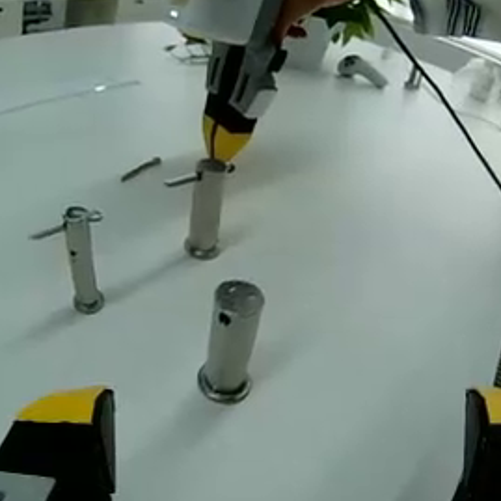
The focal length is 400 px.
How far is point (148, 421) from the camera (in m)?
0.16
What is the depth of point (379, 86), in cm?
87.8
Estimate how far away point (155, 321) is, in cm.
20.9
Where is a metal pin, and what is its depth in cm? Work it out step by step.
Position in the image: (226, 382)
Endpoints: (209, 338), (253, 345)
Size in pixels = sqrt((253 - 209)**2 + (345 - 338)**2) = 45 px
True size ~ 1.9 cm
Distance from the camera = focal length * true size / size in pixels = 400 * 1.9 / 45 = 16.9 cm
